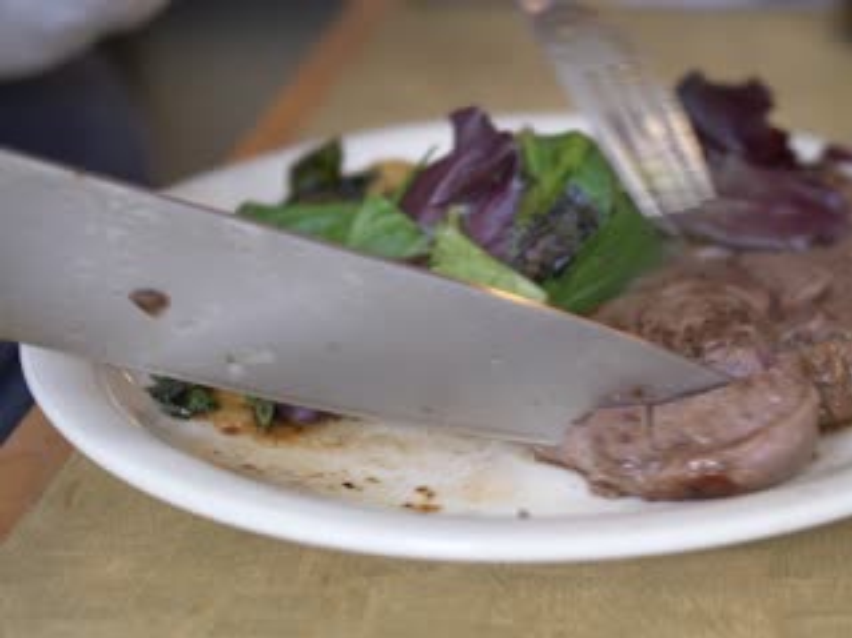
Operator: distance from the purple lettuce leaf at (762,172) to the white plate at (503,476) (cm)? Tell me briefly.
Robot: Close to 16.2 centimeters.
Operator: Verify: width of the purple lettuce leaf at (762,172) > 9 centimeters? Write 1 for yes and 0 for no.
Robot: 0
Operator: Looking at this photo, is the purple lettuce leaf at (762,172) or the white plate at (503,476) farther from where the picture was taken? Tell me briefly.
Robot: The purple lettuce leaf is farther.
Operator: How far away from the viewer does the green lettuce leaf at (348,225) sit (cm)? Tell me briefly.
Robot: I'd estimate 56.6 centimeters.
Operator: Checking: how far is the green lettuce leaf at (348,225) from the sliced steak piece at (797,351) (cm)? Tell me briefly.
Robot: 14.5 centimeters or so.
